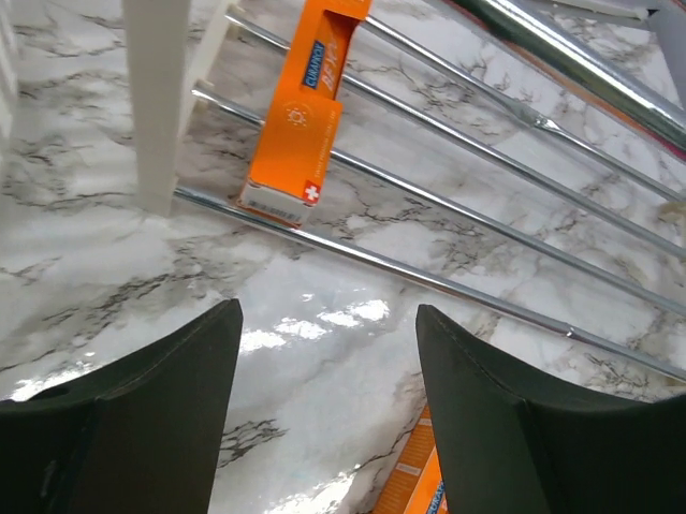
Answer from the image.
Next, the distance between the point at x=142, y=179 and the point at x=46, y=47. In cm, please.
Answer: ~11.1 cm
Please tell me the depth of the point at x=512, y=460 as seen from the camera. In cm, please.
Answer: ~6.5 cm
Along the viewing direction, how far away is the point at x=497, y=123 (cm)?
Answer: ~36.5 cm
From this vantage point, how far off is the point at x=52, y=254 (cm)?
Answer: ~20.9 cm
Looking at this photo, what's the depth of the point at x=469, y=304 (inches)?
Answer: ~12.0 in
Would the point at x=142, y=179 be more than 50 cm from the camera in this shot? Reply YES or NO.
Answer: NO
